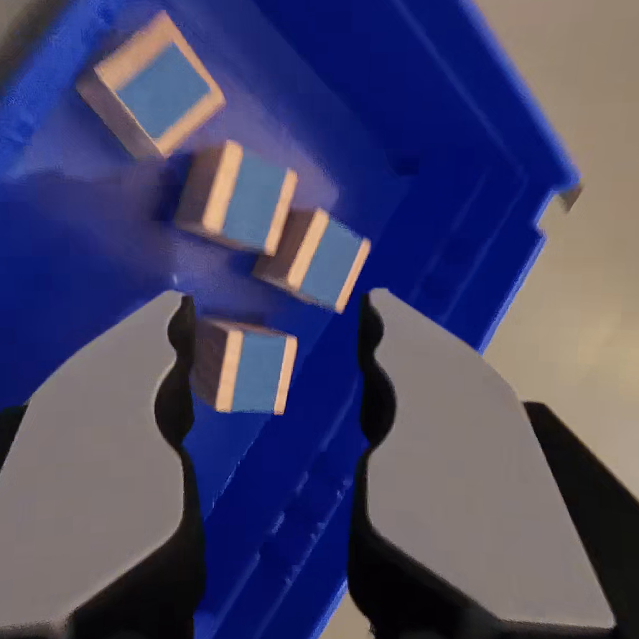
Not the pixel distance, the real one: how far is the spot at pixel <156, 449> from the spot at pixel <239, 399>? 196 millimeters
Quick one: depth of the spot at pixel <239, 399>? 278 millimeters
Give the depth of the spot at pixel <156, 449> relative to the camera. 84 millimeters
